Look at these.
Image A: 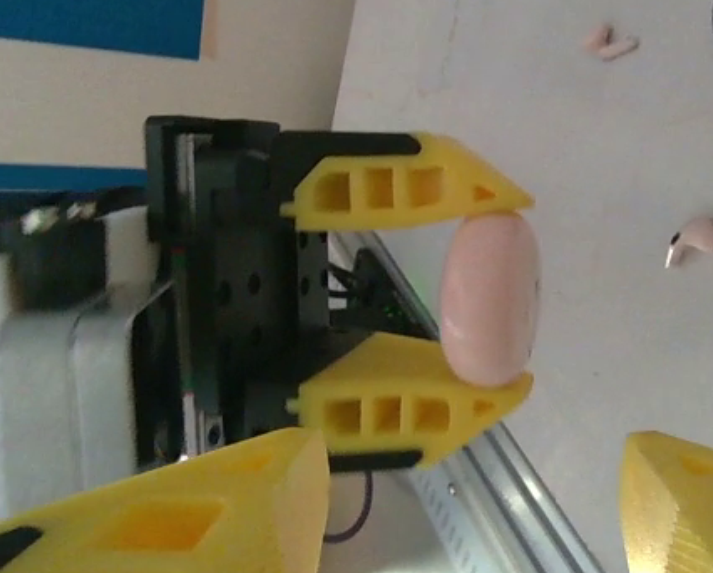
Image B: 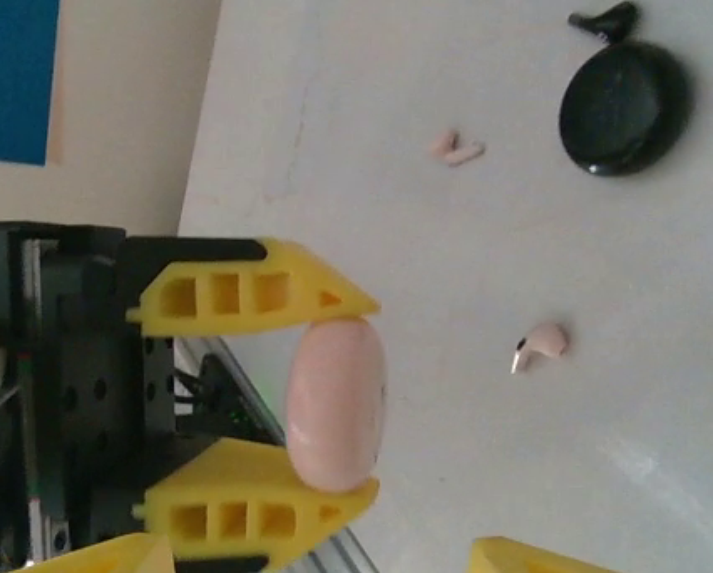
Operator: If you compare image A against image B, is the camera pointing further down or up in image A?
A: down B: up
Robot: A: down
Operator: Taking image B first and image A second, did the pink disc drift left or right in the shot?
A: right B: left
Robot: A: right
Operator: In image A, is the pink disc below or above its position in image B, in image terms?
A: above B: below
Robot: A: above
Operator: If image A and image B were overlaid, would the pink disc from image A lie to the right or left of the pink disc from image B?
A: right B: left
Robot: A: right
